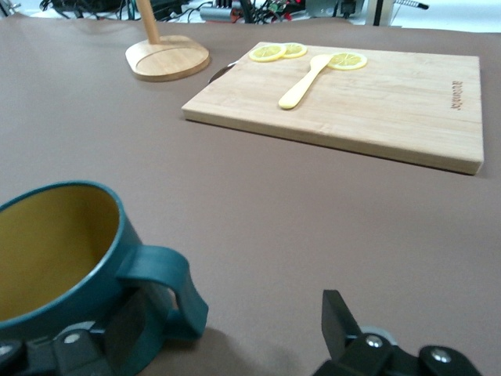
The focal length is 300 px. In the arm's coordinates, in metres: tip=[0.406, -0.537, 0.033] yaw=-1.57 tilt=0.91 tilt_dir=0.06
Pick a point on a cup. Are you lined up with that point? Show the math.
Cup: at (59, 267)
Spot straight below the gripper: (242, 335)
Gap right in the image: about -0.108 m
Gap up in the image: about 0.026 m
Image right, in the arm's axes = (cos(yaw), sin(yaw)) = (cos(-1.57), sin(-1.57)) = (0.001, -1.000)
Image up, in the arm's axes = (-sin(yaw), cos(yaw)) = (1.000, 0.001)
Move = gap right * image right + gap up * image up = -0.108 * (0.001, -1.000) + 0.026 * (1.000, 0.001) = (0.026, 0.108) m
New position = tip + move = (0.406, -0.537) + (0.026, 0.108) = (0.432, -0.429) m
Distance to move = sqrt(0.026^2 + 0.108^2) = 0.111 m
Lined up (within 0.02 m)? 0.111 >= 0.02, so no
